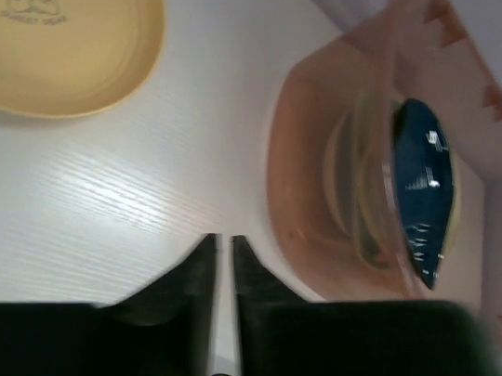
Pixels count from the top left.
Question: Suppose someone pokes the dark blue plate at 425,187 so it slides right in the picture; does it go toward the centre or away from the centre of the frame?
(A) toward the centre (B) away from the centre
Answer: B

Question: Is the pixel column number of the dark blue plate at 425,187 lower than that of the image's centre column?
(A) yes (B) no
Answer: B

